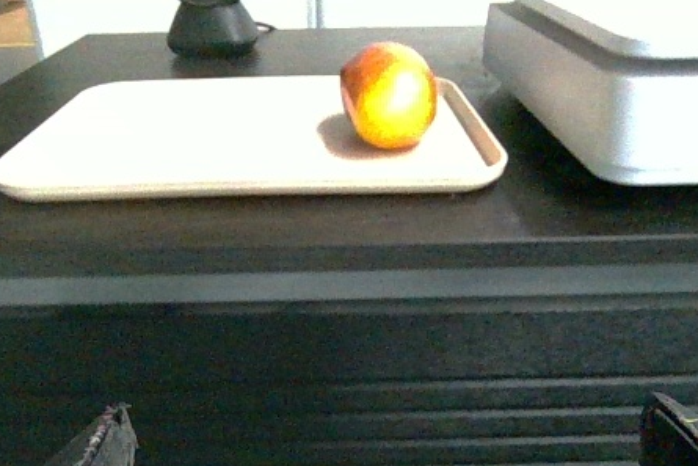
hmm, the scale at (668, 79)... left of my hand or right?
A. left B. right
B
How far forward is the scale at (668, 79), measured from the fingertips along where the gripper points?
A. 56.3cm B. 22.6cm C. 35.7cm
B
